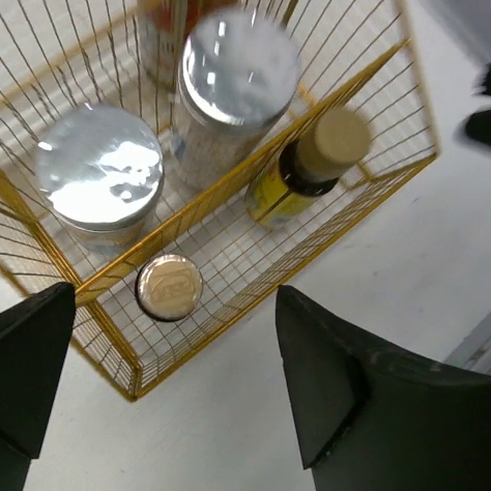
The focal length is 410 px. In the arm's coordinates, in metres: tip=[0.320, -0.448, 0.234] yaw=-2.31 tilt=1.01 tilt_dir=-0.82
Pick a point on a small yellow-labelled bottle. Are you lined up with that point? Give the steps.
Small yellow-labelled bottle: pixel (312, 164)
Spot straight below the gripper: (168, 292)
Offset right in the image ≈ 0.072 m
Offset up in the image ≈ 0.065 m
Image right, in the arm's axes = (cos(yaw), sin(yaw)) = (cos(-2.31), sin(-2.31)) = (-0.674, -0.739)
Image up, in the arm's axes = (-sin(yaw), cos(yaw)) = (0.739, -0.674)
Move = offset right · image right + offset up · image up = 0.072 · (-0.674, -0.739) + 0.065 · (0.739, -0.674) = (0.000, -0.097) m
Target = tip + move = (0.320, -0.448) + (0.000, -0.097) = (0.320, -0.545) m
Distance to move = √(0.000² + (-0.097)²) = 0.097 m
Lined up (within 0.02 m)? 0.097 ≥ 0.02, so no
